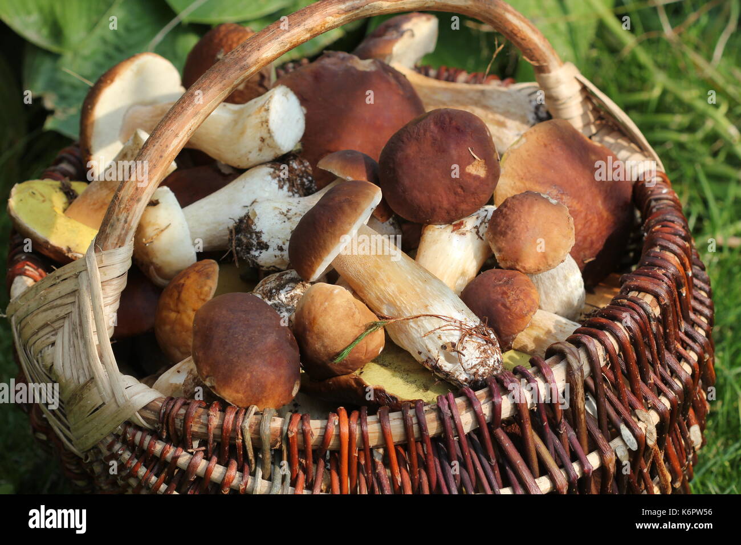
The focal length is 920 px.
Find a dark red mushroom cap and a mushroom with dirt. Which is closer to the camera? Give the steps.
Dark red mushroom cap: at (439, 167), depth ~ 46.8 cm
Mushroom with dirt: at (158, 95), depth ~ 57.5 cm
Comparison: 46.8 < 57.5
Closer to the camera: dark red mushroom cap
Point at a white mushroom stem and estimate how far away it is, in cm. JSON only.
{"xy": [236, 127], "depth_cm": 52.6}
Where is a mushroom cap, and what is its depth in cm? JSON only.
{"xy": [575, 189], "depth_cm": 51.5}
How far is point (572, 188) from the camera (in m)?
0.51
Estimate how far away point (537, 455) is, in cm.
42.5
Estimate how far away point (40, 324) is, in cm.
45.1
